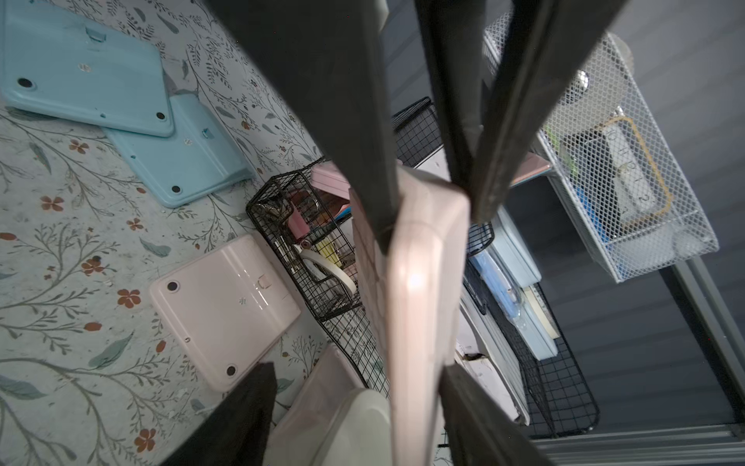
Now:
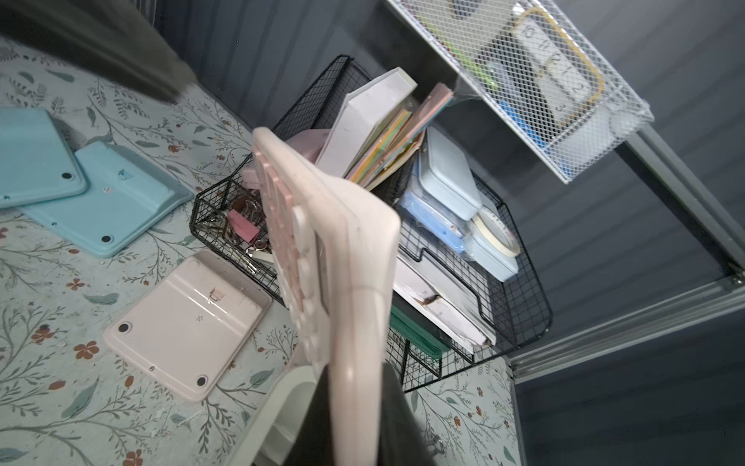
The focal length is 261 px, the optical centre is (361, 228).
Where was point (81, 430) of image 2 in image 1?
[103, 386]
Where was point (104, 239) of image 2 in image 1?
[174, 188]
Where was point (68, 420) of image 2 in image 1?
[94, 370]
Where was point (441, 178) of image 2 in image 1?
[512, 238]
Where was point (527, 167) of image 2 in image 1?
[568, 254]
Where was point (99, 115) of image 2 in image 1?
[191, 71]
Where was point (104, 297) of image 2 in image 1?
[158, 247]
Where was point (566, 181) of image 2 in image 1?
[618, 280]
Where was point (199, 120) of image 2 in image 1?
[271, 107]
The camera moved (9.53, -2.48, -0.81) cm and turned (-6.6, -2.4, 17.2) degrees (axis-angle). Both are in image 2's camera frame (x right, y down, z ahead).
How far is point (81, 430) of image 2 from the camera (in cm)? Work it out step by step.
Match in image 1: (103, 386)
Lens distortion: small, but non-square pixels can throw off triangulation
Depth ≈ 22.3 cm
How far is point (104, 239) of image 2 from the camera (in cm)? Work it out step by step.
Match in image 1: (174, 188)
Lens distortion: small
Corrected for the turn = (174, 188) rotated by (6.6, 2.4, -17.2) degrees = (180, 214)
Parallax in x = 180 - 104 = 76 px
Pixels from centre = 180 - 361 = -181 px
Depth = (focal length × move right - pixels from centre × move ahead) / parallax = (261 × 9.53 - (-181) × (-0.81)) / 76 = (2487.33 - 146.61) / 76 = 2340.72 / 76 = 30.8 cm
